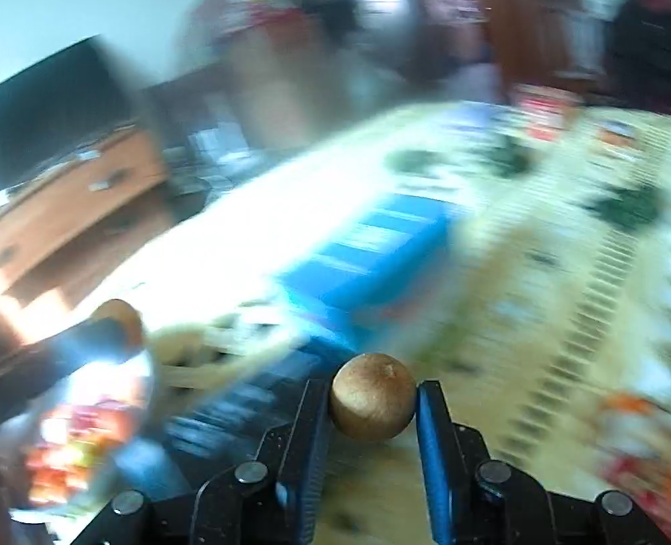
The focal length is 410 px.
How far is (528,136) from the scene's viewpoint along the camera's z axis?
0.85 meters

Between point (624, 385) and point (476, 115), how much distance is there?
0.83 m

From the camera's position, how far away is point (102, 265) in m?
1.21

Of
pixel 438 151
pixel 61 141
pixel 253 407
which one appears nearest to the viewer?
pixel 253 407

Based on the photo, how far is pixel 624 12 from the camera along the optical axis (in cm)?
88.1

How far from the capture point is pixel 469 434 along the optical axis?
0.280ft

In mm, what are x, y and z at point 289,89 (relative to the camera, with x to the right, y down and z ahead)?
(-198, -761, 1563)

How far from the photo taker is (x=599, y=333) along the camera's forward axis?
1.165 feet

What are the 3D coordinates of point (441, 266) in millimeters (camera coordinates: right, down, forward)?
(94, -6, 352)

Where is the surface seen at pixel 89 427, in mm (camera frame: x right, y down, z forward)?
(-270, 161, 359)

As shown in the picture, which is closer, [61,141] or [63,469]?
[63,469]

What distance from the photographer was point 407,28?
2.31 m

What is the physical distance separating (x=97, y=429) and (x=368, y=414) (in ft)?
1.26

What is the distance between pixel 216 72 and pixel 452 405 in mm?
1868

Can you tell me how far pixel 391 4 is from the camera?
83.75 inches

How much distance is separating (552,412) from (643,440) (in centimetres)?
8.9

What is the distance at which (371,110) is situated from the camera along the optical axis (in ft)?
6.39

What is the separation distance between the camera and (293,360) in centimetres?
30.3

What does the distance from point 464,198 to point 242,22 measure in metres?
1.44

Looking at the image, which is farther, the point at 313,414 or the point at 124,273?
the point at 124,273

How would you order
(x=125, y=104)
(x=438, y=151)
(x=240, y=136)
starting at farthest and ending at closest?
(x=240, y=136) > (x=125, y=104) > (x=438, y=151)

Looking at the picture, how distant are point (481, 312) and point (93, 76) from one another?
1635 mm

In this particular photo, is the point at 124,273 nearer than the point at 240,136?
Yes
